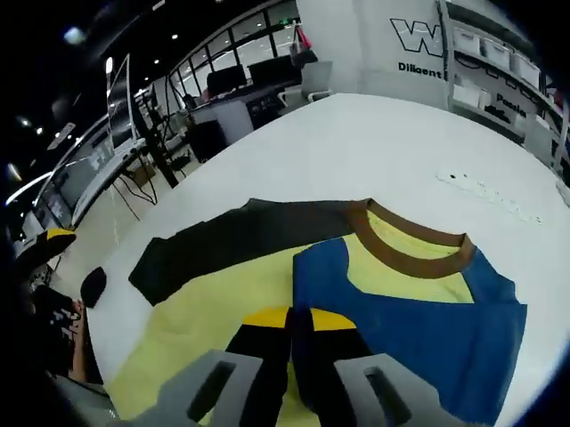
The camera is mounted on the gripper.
Operator: What's farther from the viewpoint: the blue sleeve at 427,329 or the brown collar at 405,253?
Robot: The brown collar.
Operator: What's the range from the camera to the spot at 336,68 in centimeters? Write numbers in words.
Robot: One hundred thirty-seven centimetres.
Operator: What's the z-distance of the spot at 349,83 from the camera in centimeters? Write numbers in words.
Robot: One hundred forty-five centimetres.
Operator: camera to the spot at 183,234 distance pls
Report lengths in centimeters. Write numbers in words.
Robot: Twenty-three centimetres.
